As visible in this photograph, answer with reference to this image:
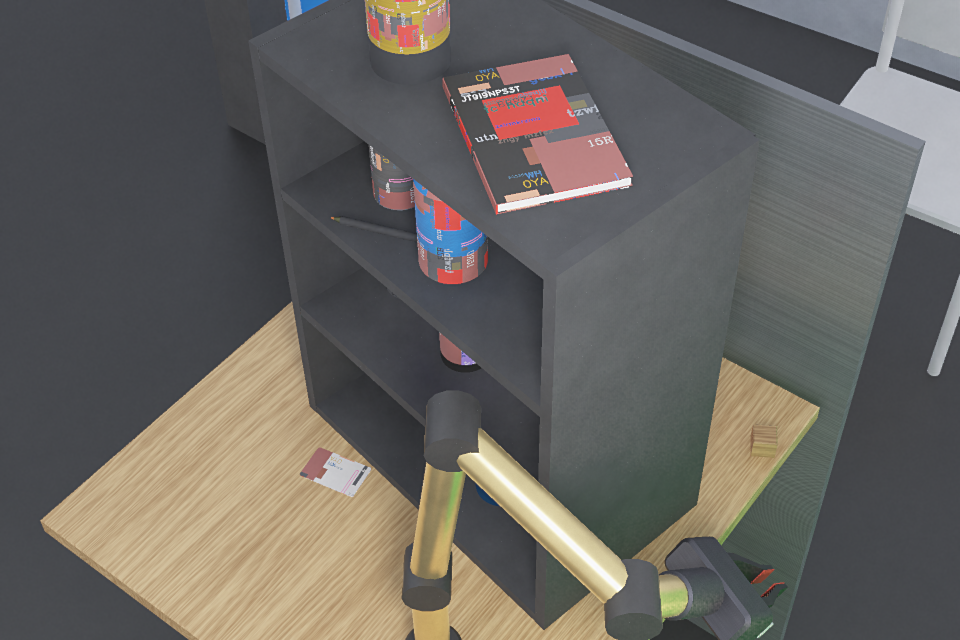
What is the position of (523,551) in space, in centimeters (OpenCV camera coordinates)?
(5.7, 30.3, 184.1)

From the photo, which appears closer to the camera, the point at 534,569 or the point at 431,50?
the point at 431,50

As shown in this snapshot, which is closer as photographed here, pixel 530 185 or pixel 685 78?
pixel 530 185

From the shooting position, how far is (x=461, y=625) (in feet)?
5.867

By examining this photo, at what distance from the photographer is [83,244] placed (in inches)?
139.97

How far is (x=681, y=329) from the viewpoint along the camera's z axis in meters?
1.557

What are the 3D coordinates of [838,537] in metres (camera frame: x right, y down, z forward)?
(0.748, 0.454, 2.934)

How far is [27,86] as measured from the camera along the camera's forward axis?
3.989 meters

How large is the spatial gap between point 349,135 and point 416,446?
46.8cm

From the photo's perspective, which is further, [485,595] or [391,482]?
[391,482]

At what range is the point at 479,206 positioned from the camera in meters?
1.370

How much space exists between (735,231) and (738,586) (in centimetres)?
37.9

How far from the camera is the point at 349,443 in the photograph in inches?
78.11

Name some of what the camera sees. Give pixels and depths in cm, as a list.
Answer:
- cube [763,441]: 193.6 cm

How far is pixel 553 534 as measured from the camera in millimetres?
1376

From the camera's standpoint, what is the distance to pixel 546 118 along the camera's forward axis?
4.718 ft

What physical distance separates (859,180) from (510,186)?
66.1cm

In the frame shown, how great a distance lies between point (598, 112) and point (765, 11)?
2.900 metres
